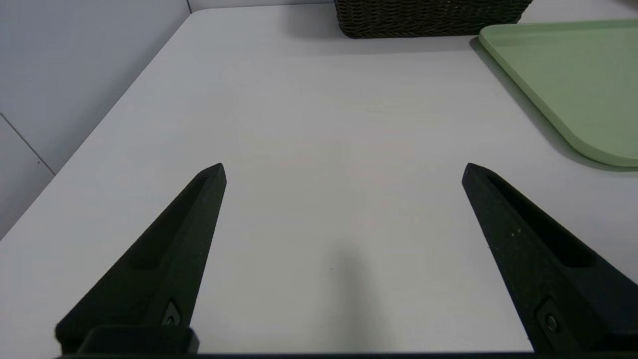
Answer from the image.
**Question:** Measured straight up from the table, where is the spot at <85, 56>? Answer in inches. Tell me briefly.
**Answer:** It's 1.7 in up.

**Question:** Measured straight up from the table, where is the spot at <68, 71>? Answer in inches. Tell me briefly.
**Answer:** It's 1.6 in up.

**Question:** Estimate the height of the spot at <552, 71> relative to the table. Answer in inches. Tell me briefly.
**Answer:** Its height is 0.0 in.

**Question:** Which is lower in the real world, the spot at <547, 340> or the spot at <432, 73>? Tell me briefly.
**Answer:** The spot at <432, 73> is lower.

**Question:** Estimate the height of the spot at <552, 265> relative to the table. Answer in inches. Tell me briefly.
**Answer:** It's 4.2 in up.

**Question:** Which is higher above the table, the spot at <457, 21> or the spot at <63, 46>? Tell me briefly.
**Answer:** It's the spot at <63, 46>.

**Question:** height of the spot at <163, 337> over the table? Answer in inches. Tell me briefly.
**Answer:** Its height is 4.6 in.

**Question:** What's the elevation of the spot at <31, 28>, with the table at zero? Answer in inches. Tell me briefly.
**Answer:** Its height is 3.3 in.

